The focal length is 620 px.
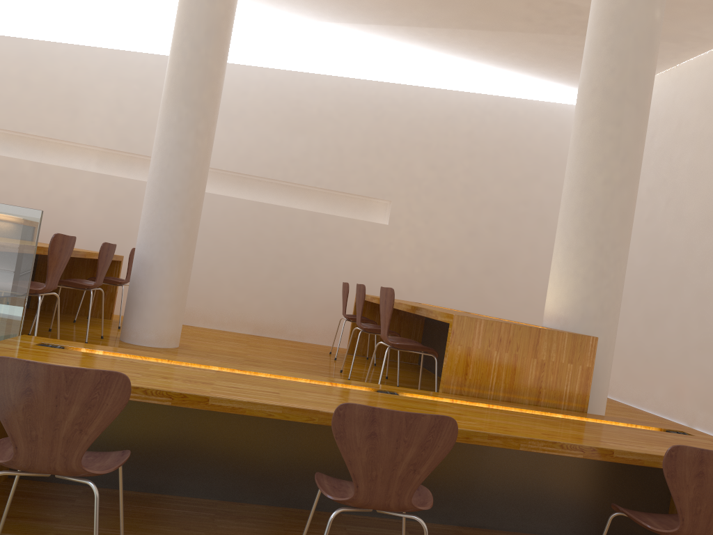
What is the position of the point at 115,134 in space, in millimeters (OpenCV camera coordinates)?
(-2440, -1349, 6246)

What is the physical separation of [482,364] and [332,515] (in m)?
1.37

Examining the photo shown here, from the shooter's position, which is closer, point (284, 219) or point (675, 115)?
point (675, 115)

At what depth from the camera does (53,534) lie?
2.19m

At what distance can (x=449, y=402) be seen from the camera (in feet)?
8.81

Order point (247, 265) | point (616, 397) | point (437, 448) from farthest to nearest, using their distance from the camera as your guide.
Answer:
1. point (247, 265)
2. point (616, 397)
3. point (437, 448)

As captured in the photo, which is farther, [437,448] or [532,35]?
[532,35]

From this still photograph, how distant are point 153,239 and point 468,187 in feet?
11.9

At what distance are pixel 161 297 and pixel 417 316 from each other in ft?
8.71

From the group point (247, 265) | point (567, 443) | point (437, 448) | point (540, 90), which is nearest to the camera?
point (437, 448)

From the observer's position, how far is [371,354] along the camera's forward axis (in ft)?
20.0

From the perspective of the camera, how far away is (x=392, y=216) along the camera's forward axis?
6.67 m

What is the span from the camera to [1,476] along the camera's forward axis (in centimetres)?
255

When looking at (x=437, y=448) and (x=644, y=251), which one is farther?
(x=644, y=251)

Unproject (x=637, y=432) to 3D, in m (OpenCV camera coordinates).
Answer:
(1.24, 0.73, 2.72)

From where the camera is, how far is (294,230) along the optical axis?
21.4 ft

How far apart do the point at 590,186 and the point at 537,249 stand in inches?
133

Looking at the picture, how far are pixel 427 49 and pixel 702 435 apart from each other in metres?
4.74

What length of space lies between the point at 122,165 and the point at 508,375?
195 inches

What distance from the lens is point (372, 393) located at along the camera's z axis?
2.60m

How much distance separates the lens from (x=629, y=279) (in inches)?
235

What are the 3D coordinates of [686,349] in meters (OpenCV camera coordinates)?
(2.68, 0.67, 5.03)

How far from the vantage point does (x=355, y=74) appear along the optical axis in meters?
6.74
